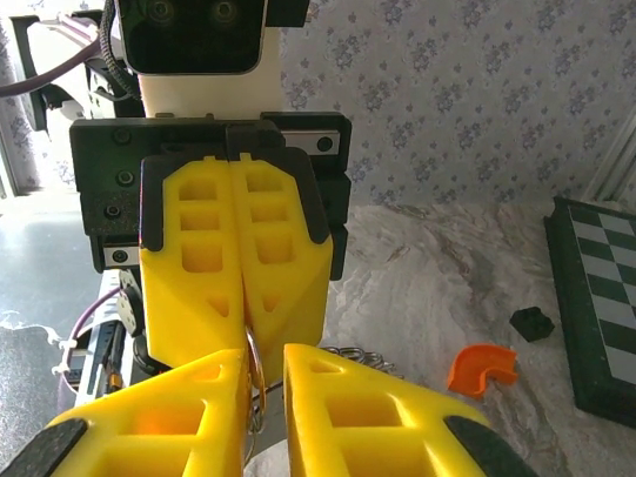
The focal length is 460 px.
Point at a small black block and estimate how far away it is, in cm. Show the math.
Location: (530, 321)
Edge pixels: (521, 334), (542, 313)
Size in pixels = √((542 − 521)² + (334 − 313)²) = 30 px
Real size ≈ 3.5 cm
Distance from the camera = focal length × real size / size in pixels = 460 × 3.5 / 30 = 53.7 cm
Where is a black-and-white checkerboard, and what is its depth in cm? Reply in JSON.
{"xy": [606, 236], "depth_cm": 63.2}
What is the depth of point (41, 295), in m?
0.54
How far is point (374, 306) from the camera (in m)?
0.56
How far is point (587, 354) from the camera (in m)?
0.48
